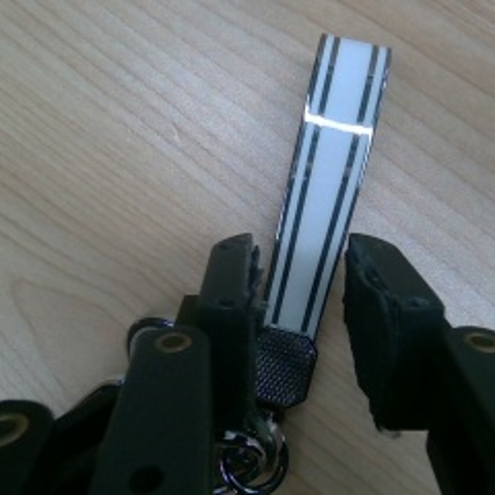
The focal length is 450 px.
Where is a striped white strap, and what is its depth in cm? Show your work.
Pixel: (349, 77)
Opposite edges: (287, 331), (357, 43)
Span in pixels = √((357 - 287)² + (331 - 43)²) = 296 px
Physical span ≈ 6.6 cm
Depth = focal length × physical span / span in pixels = 450 × 6.6 / 296 = 10.0 cm
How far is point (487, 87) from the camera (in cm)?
12.0
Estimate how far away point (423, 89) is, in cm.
12.0
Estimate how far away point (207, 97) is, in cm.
12.0
